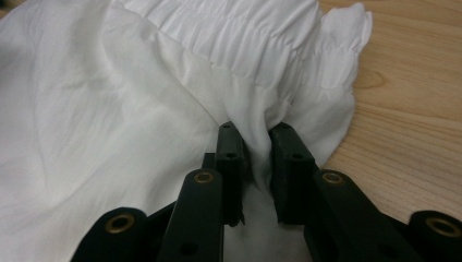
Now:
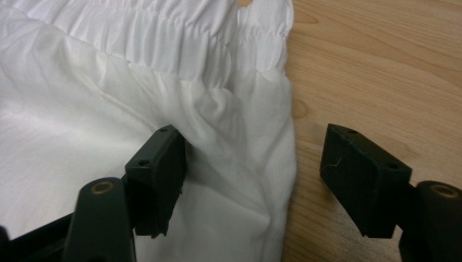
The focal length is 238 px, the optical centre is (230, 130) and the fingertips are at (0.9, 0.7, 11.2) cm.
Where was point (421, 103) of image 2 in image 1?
out of view
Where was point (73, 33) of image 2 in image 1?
[165, 30]
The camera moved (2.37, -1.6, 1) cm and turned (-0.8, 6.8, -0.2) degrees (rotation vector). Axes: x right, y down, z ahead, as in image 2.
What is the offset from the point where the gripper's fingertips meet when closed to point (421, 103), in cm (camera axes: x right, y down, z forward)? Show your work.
In image 1: out of view, so can't triangulate
Estimated depth ~ 12.0 cm
Right of the camera = (x - centre x) * depth / focal length = (421 - 230) * 12.0 / 238 = 9.6 cm
Down from the camera = (y - centre y) * depth / focal length = (103 - 130) * 12.0 / 238 = -1.4 cm
Offset = (right, down, depth) - fingertips = (9.6, -1.4, 12.0) - (0.9, 0.7, 11.2) = (8.7, -2.1, 0.8) cm
Between the fingers? no
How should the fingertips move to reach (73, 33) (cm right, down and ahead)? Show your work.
In image 1: (165, 30)
Lens distortion: small
Corrected for the turn = (165, 30) rotated by (0.8, -6.8, 0.2) degrees = (133, 22)
Disparity in x = 133 - 73 = 60 px
Pixels from centre = 133 - 230 = -97 px
Depth = (focal length * move right - pixels from centre * move ahead) / disparity = (238 * 2.37 - (-97) * 1) / 60 = (564.06 - (-97)) / 60 = 661.06 / 60 = 11.0 cm
Right of the camera ~ -7.4 cm
Down from the camera ~ -4.6 cm
Offset = (right, down, depth) - fingertips = (-7.4, -4.6, 11.0) - (0.9, 0.7, 11.2) = (-8.3, -5.3, -0.2) cm
Between the fingers? no
